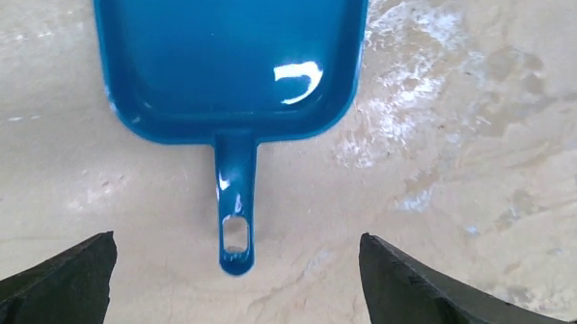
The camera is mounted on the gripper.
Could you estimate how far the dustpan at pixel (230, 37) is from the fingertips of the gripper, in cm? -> 10.4
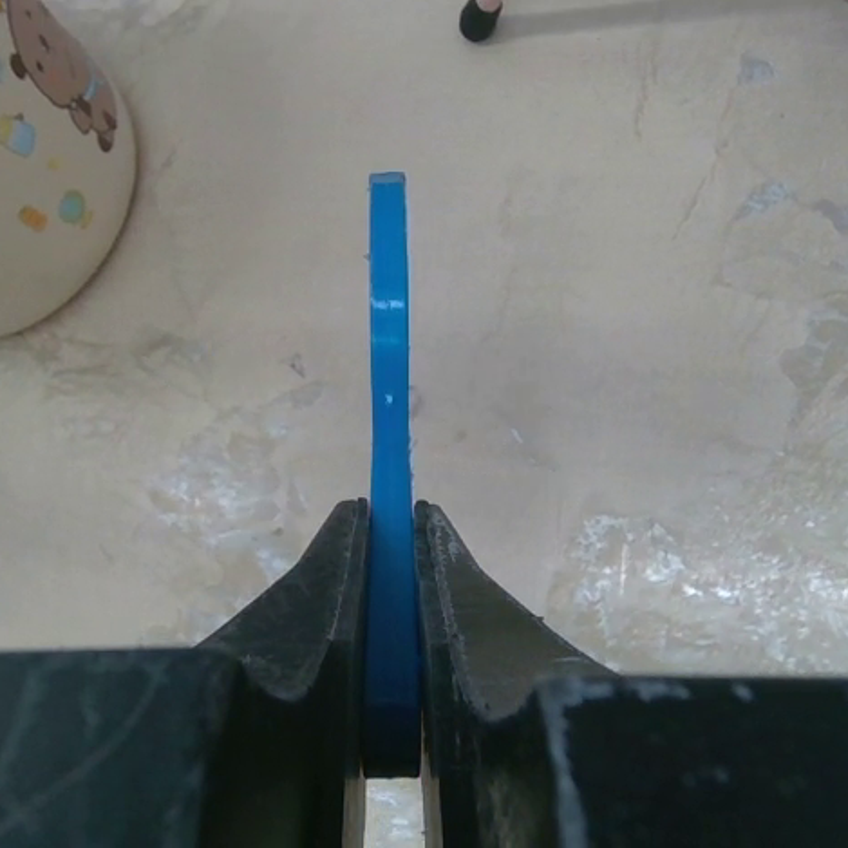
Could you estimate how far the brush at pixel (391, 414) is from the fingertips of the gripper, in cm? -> 2.8
